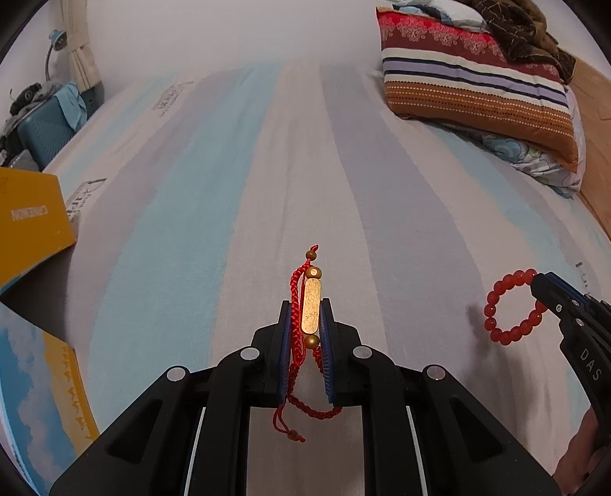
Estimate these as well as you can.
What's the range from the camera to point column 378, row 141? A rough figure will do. It's roughly 44 cm from the lens.
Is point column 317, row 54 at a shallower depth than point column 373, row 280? No
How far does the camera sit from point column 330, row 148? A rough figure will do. Estimated at 40 cm.
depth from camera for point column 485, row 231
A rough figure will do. 29 cm, roughly.
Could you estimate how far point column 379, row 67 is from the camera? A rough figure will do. Point column 379, row 67 sits about 77 cm away.
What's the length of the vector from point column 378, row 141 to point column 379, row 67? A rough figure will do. Just about 67 cm.
